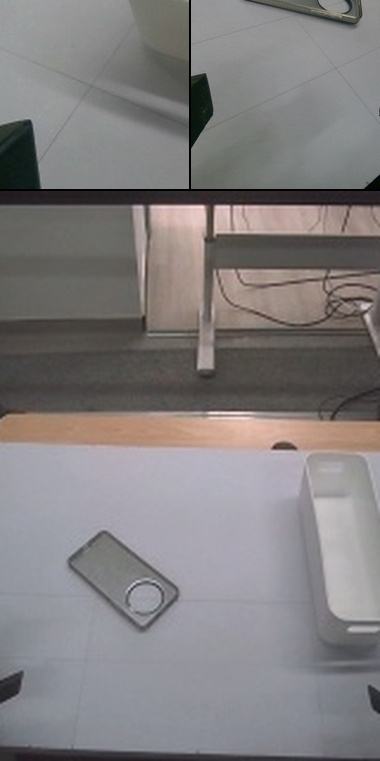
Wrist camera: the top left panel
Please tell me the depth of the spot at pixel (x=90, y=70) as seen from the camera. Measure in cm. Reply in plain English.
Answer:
The camera is separated from the spot at pixel (x=90, y=70) by 20.5 centimetres.
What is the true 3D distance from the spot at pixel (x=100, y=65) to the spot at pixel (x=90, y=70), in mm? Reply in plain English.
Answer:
The direct distance between the spot at pixel (x=100, y=65) and the spot at pixel (x=90, y=70) works out to 6 millimetres.
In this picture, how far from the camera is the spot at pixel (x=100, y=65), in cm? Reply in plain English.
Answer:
In this image, the depth of the spot at pixel (x=100, y=65) is roughly 20.5 centimetres.
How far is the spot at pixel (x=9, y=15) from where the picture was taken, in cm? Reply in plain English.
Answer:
The estimated depth of the spot at pixel (x=9, y=15) from the camera is 24.1 centimetres.
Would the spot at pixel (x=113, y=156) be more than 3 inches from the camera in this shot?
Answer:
yes
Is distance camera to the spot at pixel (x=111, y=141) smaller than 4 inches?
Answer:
no
